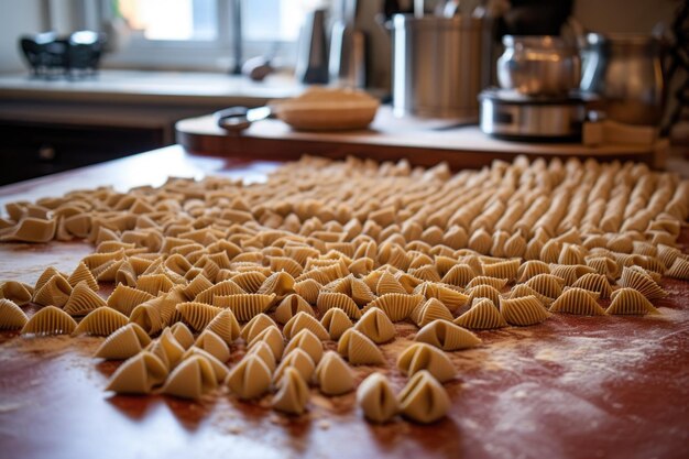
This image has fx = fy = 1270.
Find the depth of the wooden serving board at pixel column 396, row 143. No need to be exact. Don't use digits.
six feet
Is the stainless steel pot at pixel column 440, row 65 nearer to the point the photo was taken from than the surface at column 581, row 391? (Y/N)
N
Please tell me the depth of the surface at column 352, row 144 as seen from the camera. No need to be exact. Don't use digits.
six feet
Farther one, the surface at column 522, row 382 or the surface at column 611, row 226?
the surface at column 611, row 226
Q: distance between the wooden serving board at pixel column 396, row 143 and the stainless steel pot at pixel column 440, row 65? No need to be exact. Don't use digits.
one foot
